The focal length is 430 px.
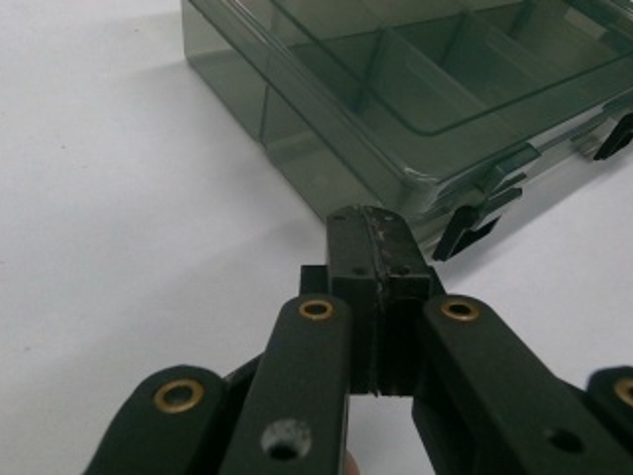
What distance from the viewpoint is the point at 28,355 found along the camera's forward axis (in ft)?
0.34

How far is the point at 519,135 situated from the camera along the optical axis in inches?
4.92

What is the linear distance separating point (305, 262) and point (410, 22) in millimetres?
99

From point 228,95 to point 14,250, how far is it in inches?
3.50

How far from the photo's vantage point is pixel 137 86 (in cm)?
17.0

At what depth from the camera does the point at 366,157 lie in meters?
0.11

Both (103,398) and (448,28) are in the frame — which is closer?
(103,398)

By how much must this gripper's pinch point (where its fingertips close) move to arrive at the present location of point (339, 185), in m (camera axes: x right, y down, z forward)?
(-0.003, -0.023, 0.017)

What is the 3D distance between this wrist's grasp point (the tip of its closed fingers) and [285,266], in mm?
29

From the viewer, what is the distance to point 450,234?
134 millimetres

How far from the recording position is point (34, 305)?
0.11m

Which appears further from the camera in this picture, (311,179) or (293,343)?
(311,179)

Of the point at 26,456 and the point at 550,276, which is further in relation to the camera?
the point at 550,276

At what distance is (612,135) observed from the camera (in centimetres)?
19.3

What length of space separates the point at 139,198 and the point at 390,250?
3.64 inches

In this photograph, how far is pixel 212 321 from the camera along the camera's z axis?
12.0cm

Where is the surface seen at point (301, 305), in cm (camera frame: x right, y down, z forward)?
(-0.2, 1.1, 6.9)

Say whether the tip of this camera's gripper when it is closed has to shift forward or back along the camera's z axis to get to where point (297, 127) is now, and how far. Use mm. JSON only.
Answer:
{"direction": "forward", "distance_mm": 20}

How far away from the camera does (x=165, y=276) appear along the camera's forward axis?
0.12m

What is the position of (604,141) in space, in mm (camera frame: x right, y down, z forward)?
(136, -45, 201)

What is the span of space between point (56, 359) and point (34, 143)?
0.257ft

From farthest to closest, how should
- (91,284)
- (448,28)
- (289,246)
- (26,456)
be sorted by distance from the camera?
(448,28) → (289,246) → (91,284) → (26,456)

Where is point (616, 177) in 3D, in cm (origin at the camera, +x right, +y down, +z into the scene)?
(14.2, -2.9, 20.2)

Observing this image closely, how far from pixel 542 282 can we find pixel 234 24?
138 mm

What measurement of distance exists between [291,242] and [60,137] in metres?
0.09

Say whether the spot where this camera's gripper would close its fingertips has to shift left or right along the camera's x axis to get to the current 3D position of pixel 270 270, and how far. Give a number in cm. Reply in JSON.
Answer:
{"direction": "left", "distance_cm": 2.4}

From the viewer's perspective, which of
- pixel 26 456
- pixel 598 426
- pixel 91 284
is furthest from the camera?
pixel 91 284
